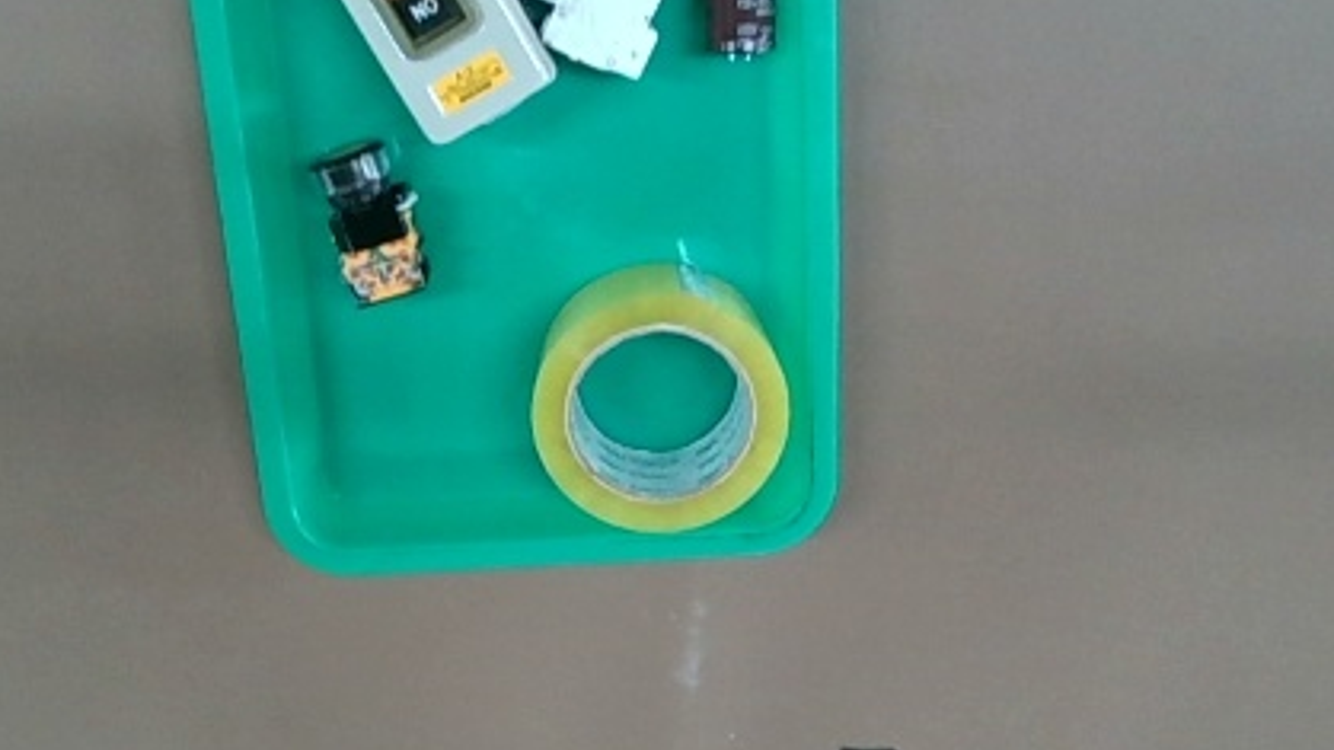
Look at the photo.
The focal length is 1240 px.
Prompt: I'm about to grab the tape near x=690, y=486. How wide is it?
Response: 4.2 inches

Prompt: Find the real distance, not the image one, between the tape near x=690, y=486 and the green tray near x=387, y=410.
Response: 5.8 inches

